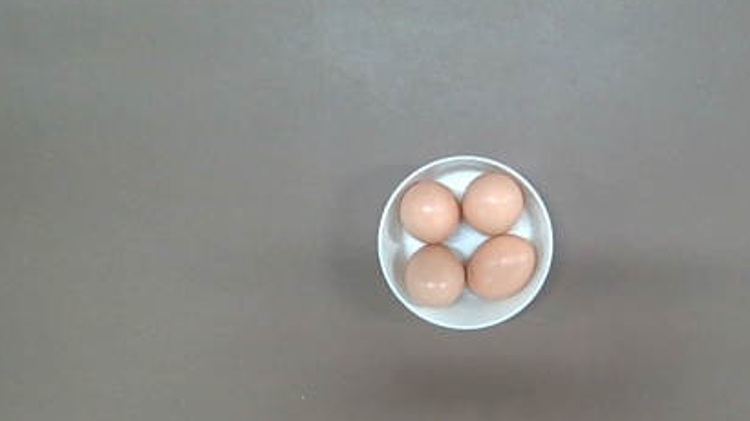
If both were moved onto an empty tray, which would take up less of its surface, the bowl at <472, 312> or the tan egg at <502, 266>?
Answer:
the tan egg
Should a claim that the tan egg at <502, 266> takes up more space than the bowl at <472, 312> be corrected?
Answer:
yes
